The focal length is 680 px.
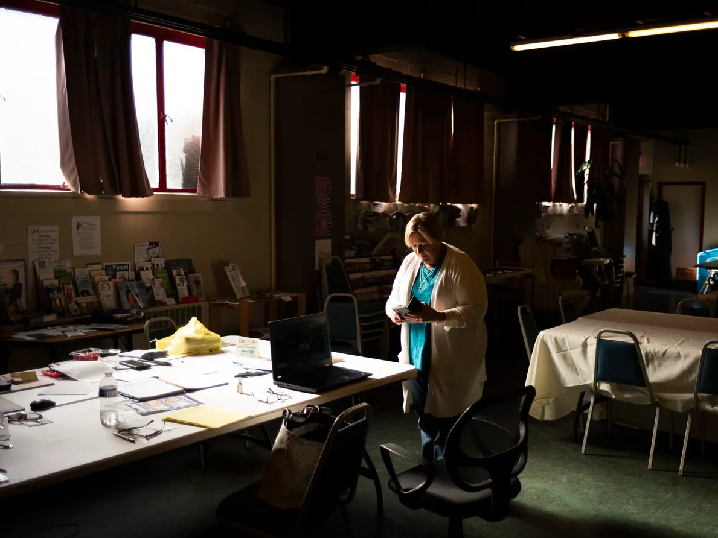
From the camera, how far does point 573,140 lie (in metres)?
12.2

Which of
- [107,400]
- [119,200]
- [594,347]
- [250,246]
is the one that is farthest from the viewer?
[250,246]

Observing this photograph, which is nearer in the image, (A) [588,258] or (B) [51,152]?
(B) [51,152]

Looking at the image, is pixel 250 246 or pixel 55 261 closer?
pixel 55 261

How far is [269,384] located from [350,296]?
280cm

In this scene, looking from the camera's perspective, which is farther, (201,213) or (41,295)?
(201,213)

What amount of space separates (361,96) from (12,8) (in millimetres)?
3663

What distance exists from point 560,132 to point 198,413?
1003 cm

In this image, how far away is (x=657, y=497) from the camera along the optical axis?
3.83 meters

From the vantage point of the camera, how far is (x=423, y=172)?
27.9ft

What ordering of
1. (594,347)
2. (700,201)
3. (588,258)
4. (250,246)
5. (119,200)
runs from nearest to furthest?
1. (594,347)
2. (119,200)
3. (250,246)
4. (588,258)
5. (700,201)

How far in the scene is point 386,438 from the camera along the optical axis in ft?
15.6

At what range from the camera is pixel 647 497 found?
12.6ft

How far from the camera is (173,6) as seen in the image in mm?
5781

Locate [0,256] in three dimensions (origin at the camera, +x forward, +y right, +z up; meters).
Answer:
(4.82, -2.50, 0.09)

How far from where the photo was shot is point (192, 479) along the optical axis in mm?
4063

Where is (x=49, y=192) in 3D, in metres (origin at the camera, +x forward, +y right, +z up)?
(5.07, -2.28, 0.56)

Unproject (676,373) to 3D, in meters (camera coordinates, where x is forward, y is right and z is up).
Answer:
(4.19, 1.98, -0.65)

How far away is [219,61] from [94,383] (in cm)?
369

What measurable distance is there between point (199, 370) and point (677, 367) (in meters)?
2.89

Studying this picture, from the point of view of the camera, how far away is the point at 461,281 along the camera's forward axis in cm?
360

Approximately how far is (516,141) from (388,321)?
14.5ft

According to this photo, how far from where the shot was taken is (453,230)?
9515 millimetres
